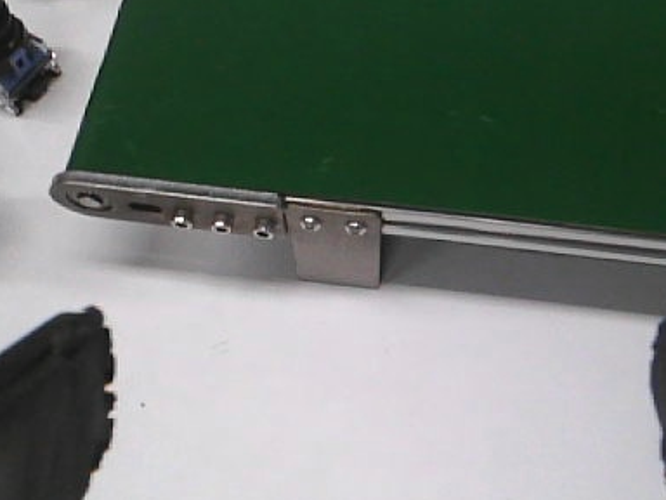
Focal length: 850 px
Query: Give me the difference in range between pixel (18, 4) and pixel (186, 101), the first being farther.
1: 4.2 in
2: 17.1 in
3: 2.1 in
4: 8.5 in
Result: 1
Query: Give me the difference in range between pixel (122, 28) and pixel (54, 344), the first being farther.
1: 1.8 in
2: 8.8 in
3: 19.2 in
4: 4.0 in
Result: 2
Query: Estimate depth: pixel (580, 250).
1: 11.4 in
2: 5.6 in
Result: 1
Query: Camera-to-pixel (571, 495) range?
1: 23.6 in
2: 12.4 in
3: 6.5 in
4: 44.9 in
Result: 2
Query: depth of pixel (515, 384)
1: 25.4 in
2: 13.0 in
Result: 2
